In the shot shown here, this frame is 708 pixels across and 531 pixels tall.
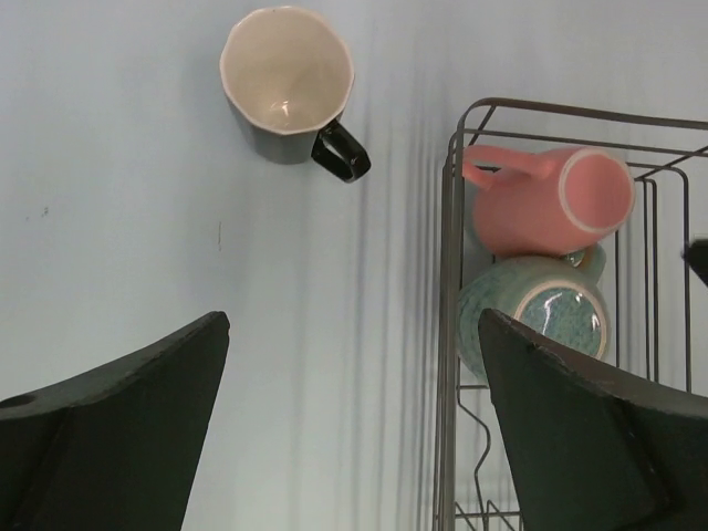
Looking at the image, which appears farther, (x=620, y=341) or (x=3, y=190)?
(x=620, y=341)

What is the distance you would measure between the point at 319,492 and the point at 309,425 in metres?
0.058

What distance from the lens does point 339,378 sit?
0.370 meters

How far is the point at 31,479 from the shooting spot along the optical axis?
0.061m

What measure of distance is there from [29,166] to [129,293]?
12.9 centimetres

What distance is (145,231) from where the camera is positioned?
353 millimetres

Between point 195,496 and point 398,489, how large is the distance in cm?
17.0

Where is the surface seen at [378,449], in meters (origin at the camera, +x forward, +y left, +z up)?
(0.372, -0.018, -0.156)

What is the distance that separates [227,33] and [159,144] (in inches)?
4.47

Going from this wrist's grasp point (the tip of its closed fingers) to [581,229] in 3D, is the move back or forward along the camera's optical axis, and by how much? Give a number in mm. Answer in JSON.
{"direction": "forward", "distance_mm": 127}

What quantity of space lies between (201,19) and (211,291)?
23.5 centimetres

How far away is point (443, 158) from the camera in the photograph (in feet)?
1.293

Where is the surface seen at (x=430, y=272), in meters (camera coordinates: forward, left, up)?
(0.386, -0.065, -0.003)

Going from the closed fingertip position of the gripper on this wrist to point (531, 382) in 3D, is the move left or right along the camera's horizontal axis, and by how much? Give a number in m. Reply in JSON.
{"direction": "right", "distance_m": 0.044}

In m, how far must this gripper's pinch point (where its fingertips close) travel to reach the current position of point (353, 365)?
0.232

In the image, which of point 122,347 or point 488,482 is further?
point 488,482

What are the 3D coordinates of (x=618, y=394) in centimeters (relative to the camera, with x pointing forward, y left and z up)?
(7.6, -4.6, -2.2)

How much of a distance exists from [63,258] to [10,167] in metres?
0.083

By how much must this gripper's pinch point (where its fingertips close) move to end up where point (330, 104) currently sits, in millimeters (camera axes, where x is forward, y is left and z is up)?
(147, 17, 131)

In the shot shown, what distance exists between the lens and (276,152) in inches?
12.52

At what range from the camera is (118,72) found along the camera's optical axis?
35.6 centimetres

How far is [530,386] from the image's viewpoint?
0.345ft

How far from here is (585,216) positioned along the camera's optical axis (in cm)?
27.5

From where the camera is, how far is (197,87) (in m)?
0.365

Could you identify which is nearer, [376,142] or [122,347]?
[122,347]
